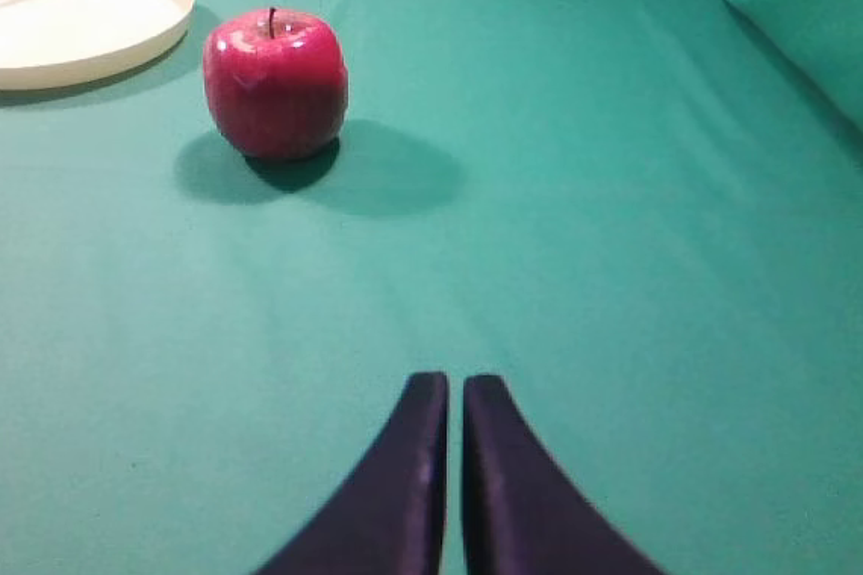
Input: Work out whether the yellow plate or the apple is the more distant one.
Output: yellow plate
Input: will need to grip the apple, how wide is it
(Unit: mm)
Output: 72
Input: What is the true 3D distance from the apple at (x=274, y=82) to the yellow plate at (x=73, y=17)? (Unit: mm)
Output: 277
